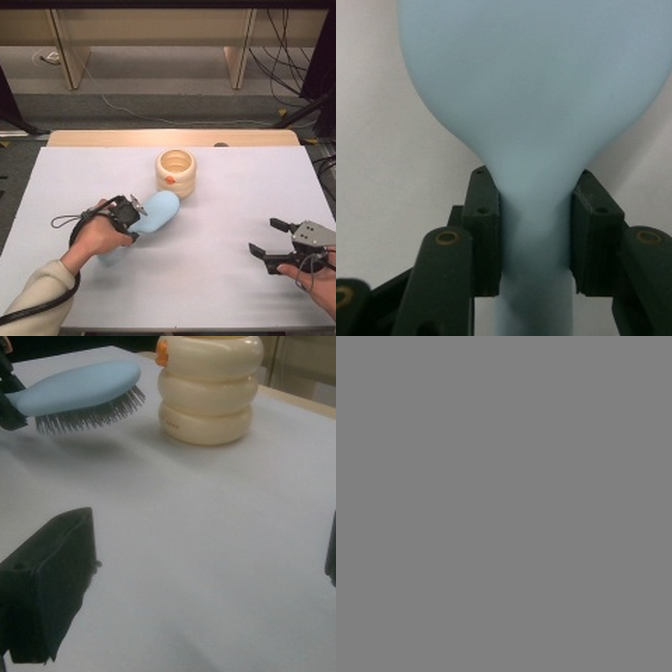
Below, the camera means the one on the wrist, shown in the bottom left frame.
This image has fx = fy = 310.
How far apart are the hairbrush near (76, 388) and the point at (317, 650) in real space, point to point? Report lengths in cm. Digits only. 25.4
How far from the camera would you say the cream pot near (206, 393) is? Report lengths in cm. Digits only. 27.9
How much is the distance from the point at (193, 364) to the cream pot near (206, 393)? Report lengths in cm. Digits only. 2.8
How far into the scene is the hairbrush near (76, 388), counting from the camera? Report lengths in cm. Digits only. 25.7
